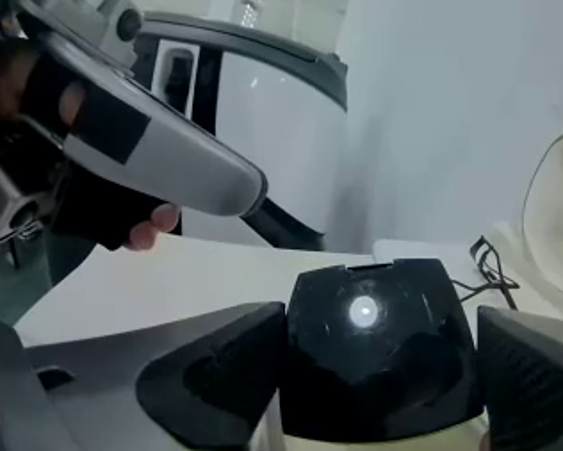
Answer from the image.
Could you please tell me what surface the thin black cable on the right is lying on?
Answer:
A white tabletop
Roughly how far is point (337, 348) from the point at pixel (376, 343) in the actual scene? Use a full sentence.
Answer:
From point (337, 348) to the point at pixel (376, 343) it is 1.5 centimetres.
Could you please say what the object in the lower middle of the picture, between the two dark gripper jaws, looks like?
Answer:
It is a glossy black, box-like object with a bright reflection on its surface.
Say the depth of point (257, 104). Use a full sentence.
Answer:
Point (257, 104) is at a depth of 44.9 centimetres.
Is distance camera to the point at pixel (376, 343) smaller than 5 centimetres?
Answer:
No.
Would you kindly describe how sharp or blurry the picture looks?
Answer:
Somewhat soft and blurry
